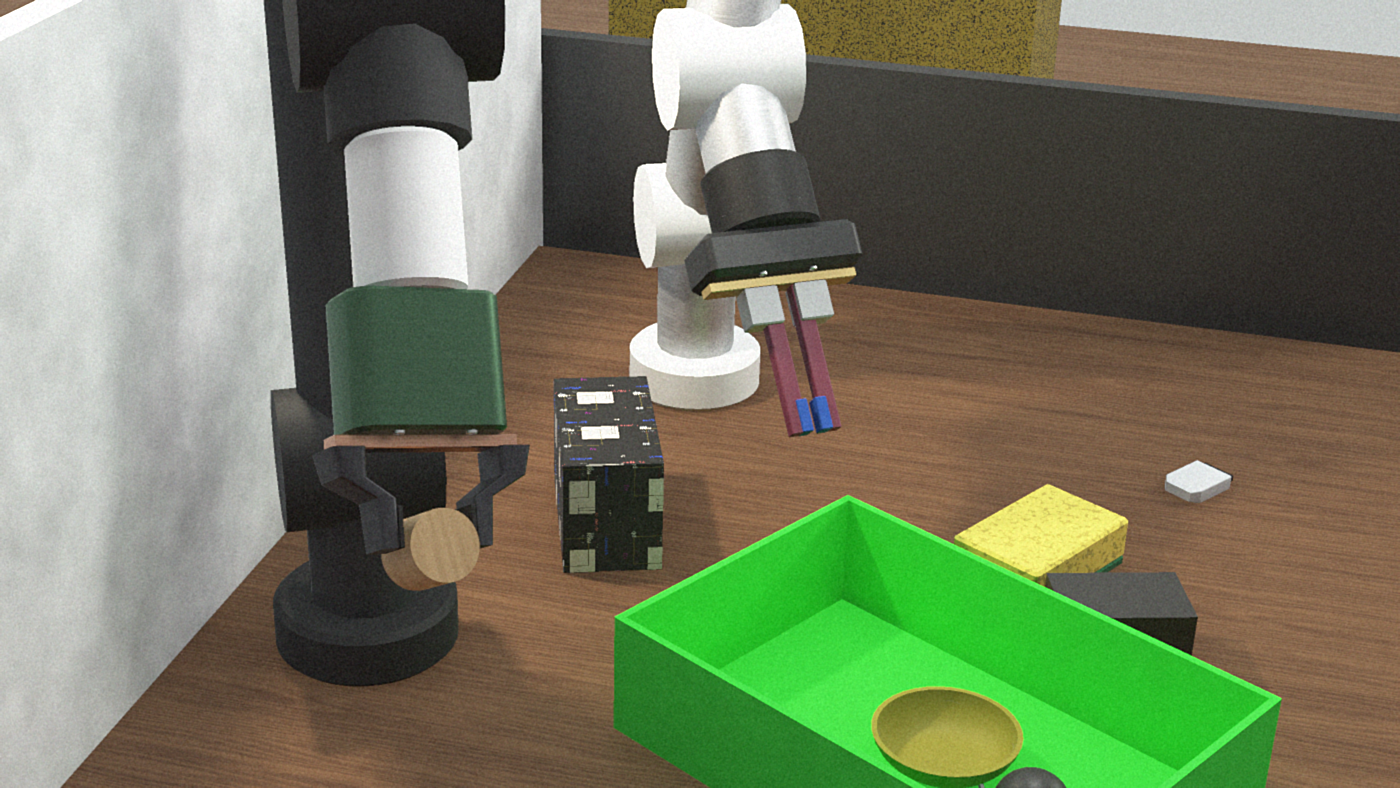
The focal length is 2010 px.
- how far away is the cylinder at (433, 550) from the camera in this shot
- 0.85 meters
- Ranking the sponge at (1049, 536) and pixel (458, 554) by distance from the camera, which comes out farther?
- The sponge at (1049, 536)
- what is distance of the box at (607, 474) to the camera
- 1.27 meters
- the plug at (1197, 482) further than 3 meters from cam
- No
